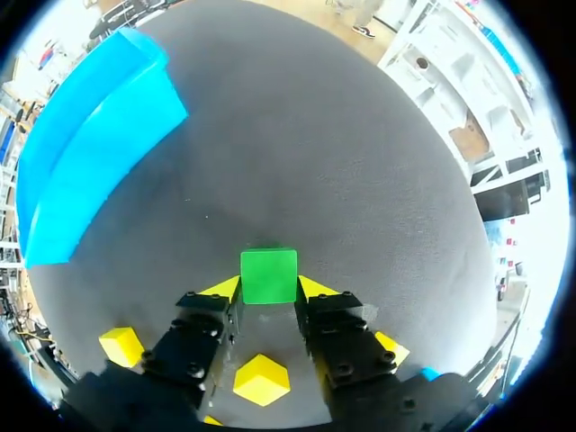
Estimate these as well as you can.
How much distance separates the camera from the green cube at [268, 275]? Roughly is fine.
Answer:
4 in.
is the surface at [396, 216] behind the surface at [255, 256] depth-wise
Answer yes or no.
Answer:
Yes.
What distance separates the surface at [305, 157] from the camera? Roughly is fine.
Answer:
5 in.
